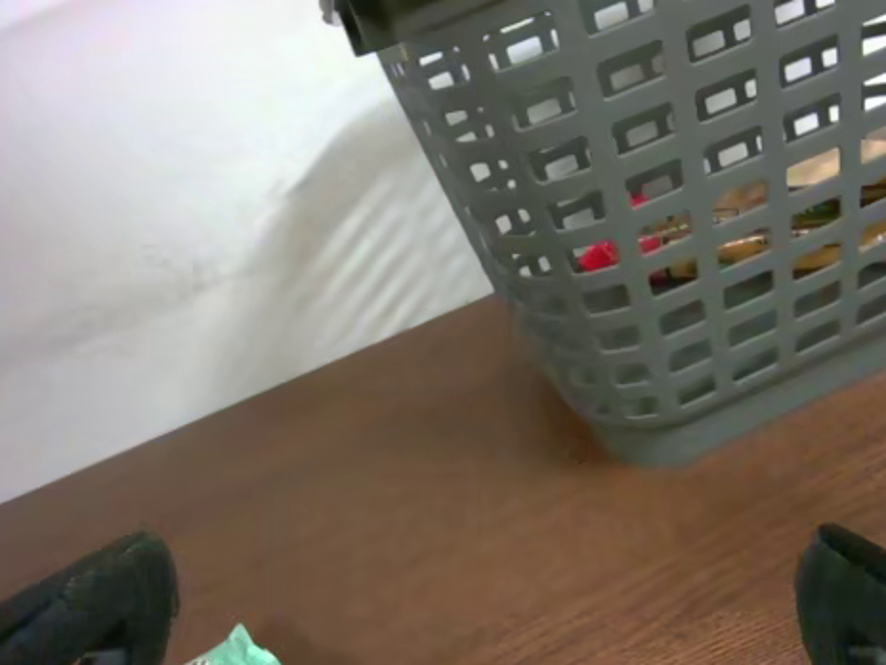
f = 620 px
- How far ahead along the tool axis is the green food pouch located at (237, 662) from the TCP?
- About 137 millimeters.
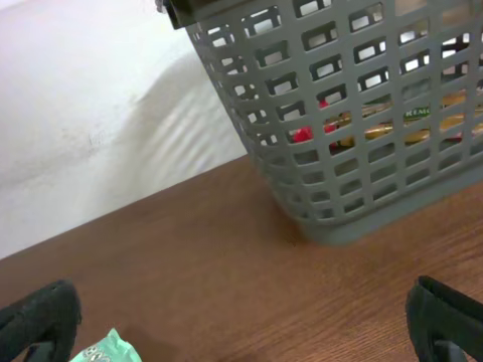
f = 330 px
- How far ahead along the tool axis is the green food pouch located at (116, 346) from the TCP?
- About 137 millimeters.
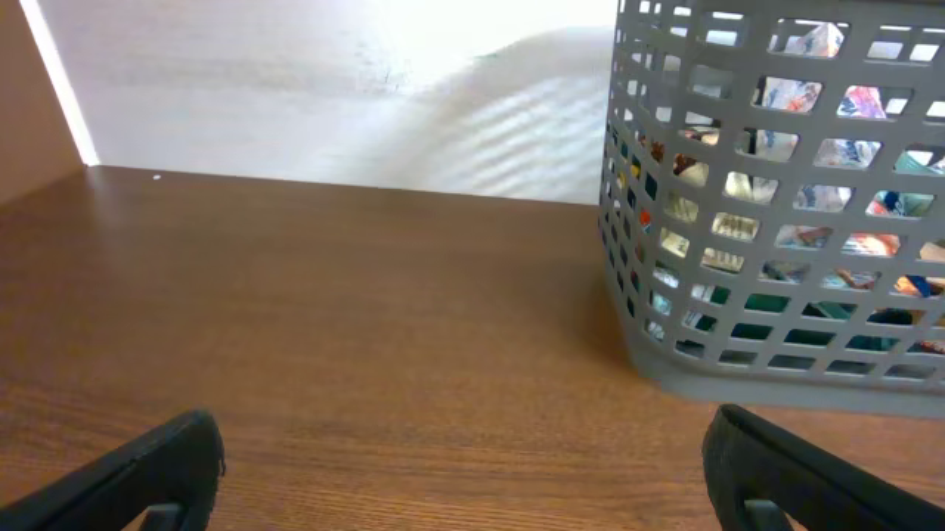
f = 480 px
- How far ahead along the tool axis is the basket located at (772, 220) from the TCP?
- About 153 millimeters.
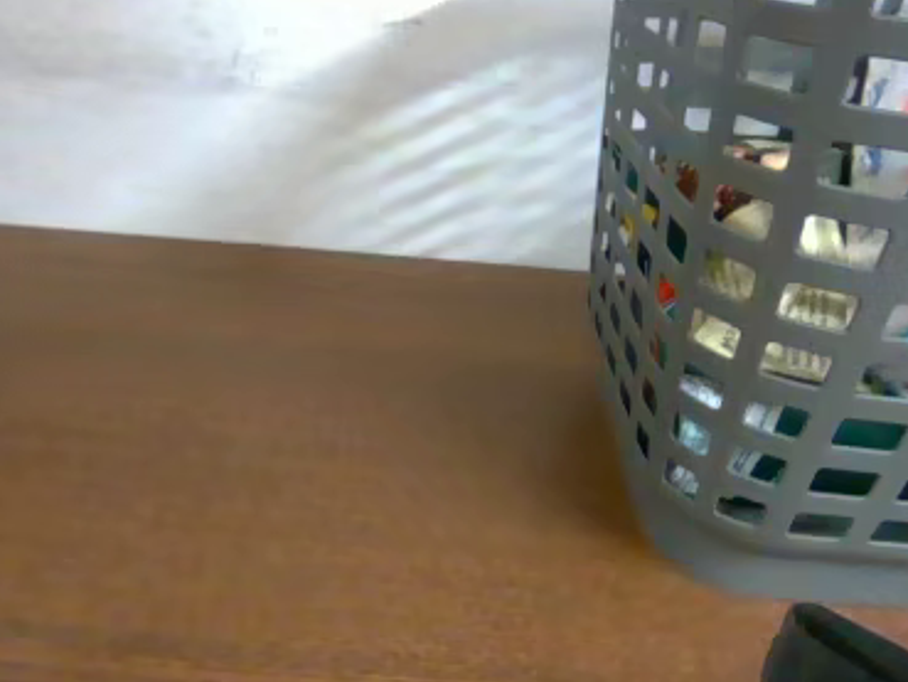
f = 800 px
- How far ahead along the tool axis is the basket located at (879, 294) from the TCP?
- About 153 millimeters.
